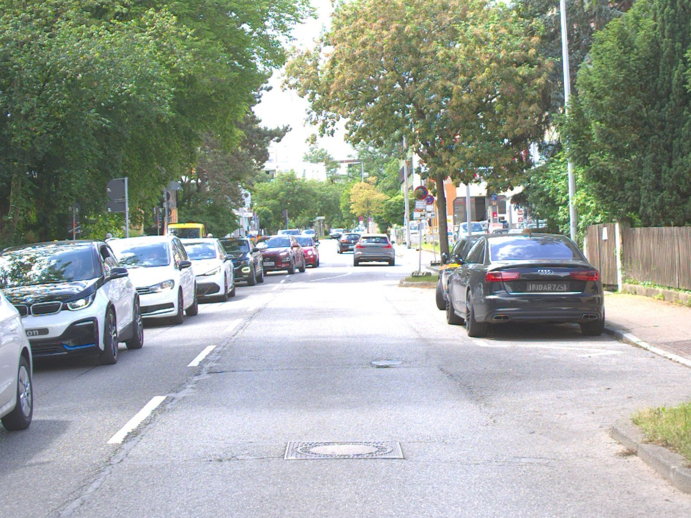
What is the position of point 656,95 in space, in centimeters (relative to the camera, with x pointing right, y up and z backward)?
(602, 315, -2893)

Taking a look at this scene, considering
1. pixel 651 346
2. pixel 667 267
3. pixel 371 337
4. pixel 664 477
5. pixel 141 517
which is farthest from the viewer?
pixel 667 267

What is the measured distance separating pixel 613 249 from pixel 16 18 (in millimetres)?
20628

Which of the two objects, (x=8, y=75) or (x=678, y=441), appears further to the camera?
(x=8, y=75)

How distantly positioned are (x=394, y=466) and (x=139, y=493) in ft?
5.71

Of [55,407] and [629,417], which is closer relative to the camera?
[629,417]

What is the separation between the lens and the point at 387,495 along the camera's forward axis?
866cm

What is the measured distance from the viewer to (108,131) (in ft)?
157

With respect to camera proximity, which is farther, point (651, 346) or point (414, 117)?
point (414, 117)

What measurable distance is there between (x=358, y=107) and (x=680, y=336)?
937 inches

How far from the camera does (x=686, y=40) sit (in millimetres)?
28885

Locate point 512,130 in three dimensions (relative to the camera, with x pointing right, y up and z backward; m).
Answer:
(4.30, 3.29, -38.37)

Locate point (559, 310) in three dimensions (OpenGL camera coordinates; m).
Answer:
(2.88, -0.68, -20.08)

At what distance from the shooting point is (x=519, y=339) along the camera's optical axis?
21008 mm

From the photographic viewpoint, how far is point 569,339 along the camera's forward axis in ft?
68.4

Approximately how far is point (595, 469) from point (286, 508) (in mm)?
2165

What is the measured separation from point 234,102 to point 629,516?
50.3 m

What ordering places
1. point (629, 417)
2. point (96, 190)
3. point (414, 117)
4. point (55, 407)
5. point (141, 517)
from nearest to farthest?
point (141, 517), point (629, 417), point (55, 407), point (414, 117), point (96, 190)

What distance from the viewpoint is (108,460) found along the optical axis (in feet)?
33.7

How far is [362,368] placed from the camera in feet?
54.5

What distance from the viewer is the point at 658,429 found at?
1021 cm

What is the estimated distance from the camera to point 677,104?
28.9 metres

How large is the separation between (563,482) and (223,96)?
1954 inches
